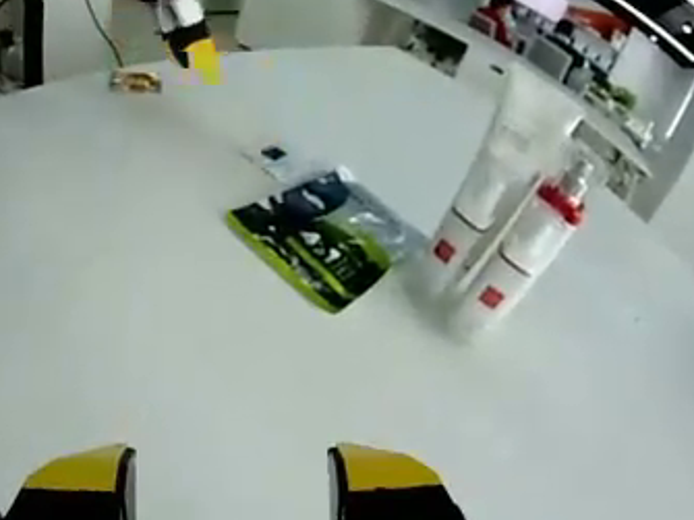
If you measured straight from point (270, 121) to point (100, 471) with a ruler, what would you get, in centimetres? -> 45.4
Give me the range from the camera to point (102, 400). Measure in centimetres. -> 18.9
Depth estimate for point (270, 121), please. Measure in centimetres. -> 48.2
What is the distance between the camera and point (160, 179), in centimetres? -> 33.4
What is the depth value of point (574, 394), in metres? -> 0.353
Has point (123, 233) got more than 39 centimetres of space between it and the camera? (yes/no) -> no
